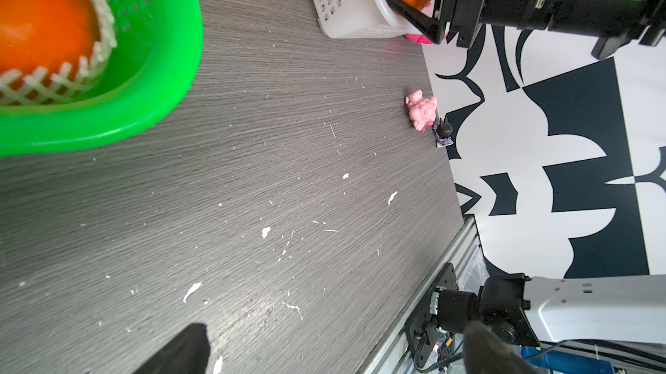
I'd like to know the distance between the green basket located at (149,73) and the pink toy located at (422,107). No need to be exact. Use a full sentence.
Answer:
In the real scene, the green basket located at (149,73) and the pink toy located at (422,107) are separated by 453 mm, point to point.
Let me know whether the pink toy located at (422,107) exceeds 30 mm in width.
Answer:
yes
Please tell me the depth of the green basket as seen from the camera. No need to be exact. Use a full sentence.
Answer:
The range from the camera to the green basket is 115 mm.
